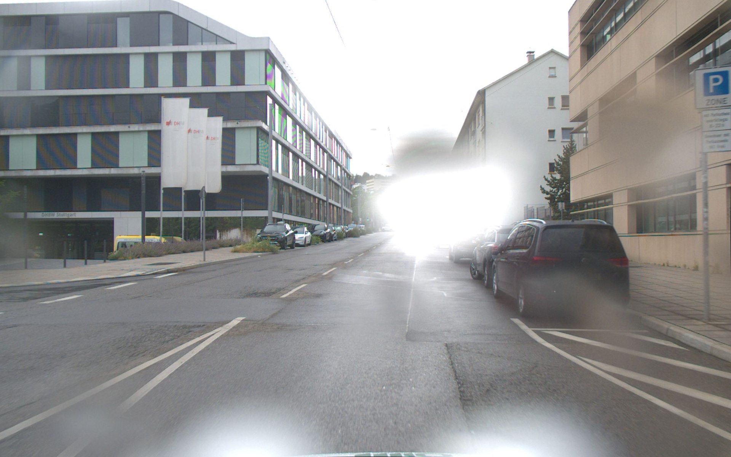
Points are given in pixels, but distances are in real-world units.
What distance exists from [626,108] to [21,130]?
52.8 m

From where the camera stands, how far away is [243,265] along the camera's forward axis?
2490 centimetres

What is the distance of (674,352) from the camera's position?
302 inches

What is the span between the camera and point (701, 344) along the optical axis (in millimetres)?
7977

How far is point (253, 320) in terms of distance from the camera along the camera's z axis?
33.6 ft

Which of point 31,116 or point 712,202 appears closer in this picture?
point 712,202

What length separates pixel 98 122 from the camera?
57.0m

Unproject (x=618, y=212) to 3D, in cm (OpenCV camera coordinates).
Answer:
(1038, -48, 2588)

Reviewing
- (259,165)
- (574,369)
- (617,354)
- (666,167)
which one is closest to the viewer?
(574,369)

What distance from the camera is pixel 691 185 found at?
66.7 ft

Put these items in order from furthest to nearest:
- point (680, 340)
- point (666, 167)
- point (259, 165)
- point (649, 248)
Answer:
point (259, 165), point (649, 248), point (666, 167), point (680, 340)

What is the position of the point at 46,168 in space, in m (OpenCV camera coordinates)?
(-29.55, -4.91, 55.84)

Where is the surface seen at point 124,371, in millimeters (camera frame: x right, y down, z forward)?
(-2658, 1502, 6616)

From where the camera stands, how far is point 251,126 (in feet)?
173

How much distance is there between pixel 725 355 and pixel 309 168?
237 feet

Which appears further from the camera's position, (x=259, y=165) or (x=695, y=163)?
(x=259, y=165)

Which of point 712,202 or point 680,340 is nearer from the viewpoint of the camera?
point 680,340

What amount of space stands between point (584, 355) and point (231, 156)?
1916 inches

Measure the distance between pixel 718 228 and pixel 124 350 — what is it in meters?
16.1

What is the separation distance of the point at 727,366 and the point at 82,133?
188 ft

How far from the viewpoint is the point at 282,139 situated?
200 feet

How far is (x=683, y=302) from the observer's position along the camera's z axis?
11195 millimetres

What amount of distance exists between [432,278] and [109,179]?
46.5 metres
